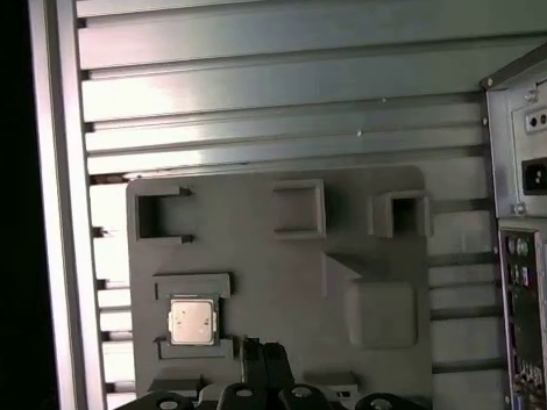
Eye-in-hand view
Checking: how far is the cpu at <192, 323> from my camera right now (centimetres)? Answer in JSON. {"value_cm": 32.2}
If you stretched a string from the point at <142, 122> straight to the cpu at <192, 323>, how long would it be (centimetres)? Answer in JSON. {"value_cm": 15.4}
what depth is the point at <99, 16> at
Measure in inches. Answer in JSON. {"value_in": 13.5}
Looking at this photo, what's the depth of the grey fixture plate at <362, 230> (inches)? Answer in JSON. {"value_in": 13.4}
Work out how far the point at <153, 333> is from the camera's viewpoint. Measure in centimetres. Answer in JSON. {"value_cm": 33.2}
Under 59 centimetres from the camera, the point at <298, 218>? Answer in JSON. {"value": true}
